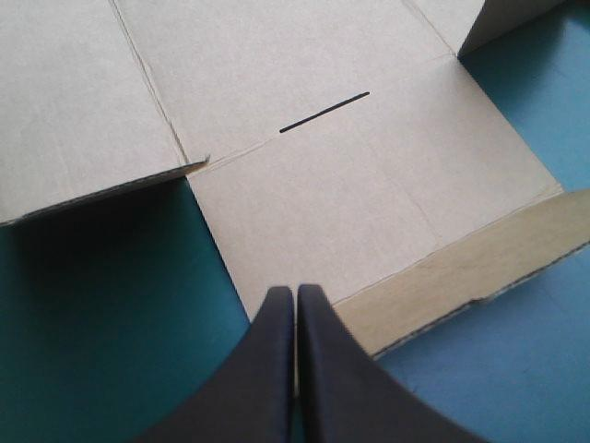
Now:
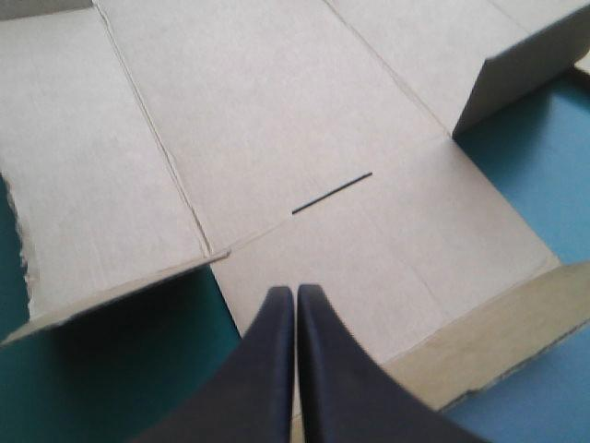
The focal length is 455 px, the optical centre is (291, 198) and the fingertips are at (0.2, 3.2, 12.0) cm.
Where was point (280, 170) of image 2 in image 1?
[268, 86]
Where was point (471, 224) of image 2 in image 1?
[472, 149]
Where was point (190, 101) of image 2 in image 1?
[170, 8]
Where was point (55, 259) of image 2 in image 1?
[17, 168]
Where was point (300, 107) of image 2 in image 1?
[292, 19]
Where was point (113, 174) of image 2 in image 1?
[83, 81]
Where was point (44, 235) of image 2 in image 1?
[4, 143]
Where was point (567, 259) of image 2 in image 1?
[571, 186]
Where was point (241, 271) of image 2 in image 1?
[222, 190]
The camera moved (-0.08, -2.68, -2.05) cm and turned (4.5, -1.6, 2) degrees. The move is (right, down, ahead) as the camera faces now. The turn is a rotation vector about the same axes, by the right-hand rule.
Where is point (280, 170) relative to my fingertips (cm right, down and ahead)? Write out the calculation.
In image 1: (268, 86)
Lens distortion: small
Corrected for the turn = (268, 86) rotated by (-4.5, 1.6, -2) degrees = (278, 124)
Shift in y = 124 - 170 = -46 px
Pixels from centre = 124 - 198 = -74 px
Depth = (focal length * move down - pixels from centre * move ahead) / shift = (455 * (-2.68) - (-74) * (-2.05)) / (-46) = (-1219.4 - 151.7) / (-46) = -1371.1 / (-46) = 29.8 cm
Right of the camera = (x - centre x) * depth / focal length = (280 - 291) * 29.8 / 455 = -0.7 cm
Down from the camera = (y - centre y) * depth / focal length = (170 - 198) * 29.8 / 455 = -1.8 cm
Offset = (right, down, depth) - fingertips = (-0.7, -1.8, 29.8) - (0.2, 3.2, 12.0) = (-0.9, -5.0, 17.8) cm
Would closing now pinch that exact spot? no
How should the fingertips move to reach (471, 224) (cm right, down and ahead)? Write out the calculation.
In image 1: (472, 149)
Lens distortion: small
Corrected for the turn = (472, 149) rotated by (-4.5, 1.6, -2) degrees = (485, 178)
Shift in y = 178 - 224 = -46 px
Pixels from centre = 178 - 198 = -20 px
Depth = (focal length * move down - pixels from centre * move ahead) / shift = (455 * (-2.68) - (-20) * (-2.05)) / (-46) = (-1219.4 - 41) / (-46) = -1260.4 / (-46) = 27.4 cm
Right of the camera = (x - centre x) * depth / focal length = (471 - 291) * 27.4 / 455 = 10.8 cm
Down from the camera = (y - centre y) * depth / focal length = (224 - 198) * 27.4 / 455 = 1.6 cm
Offset = (right, down, depth) - fingertips = (10.8, 1.6, 27.4) - (0.2, 3.2, 12.0) = (10.6, -1.6, 15.4) cm
Would closing now pinch that exact spot? no
